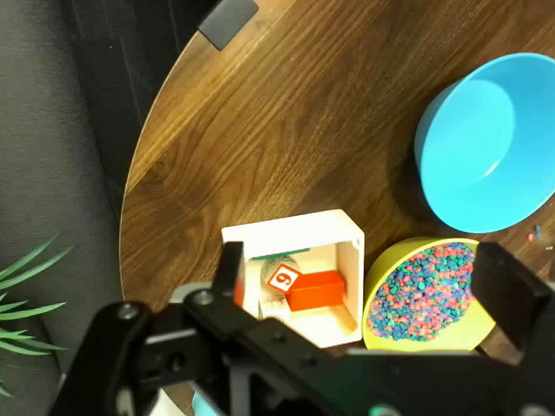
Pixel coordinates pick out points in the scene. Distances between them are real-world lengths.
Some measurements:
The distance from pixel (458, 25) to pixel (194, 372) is 42 centimeters.
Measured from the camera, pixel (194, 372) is 12 centimeters away.
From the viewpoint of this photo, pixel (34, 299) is 99 centimeters away.
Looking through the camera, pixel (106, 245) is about 99 centimeters away.
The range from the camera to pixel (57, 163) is 88 centimeters.
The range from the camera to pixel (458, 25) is 41 centimeters.
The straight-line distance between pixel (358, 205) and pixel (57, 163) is 69 centimeters.
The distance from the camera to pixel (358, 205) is 47 centimeters.
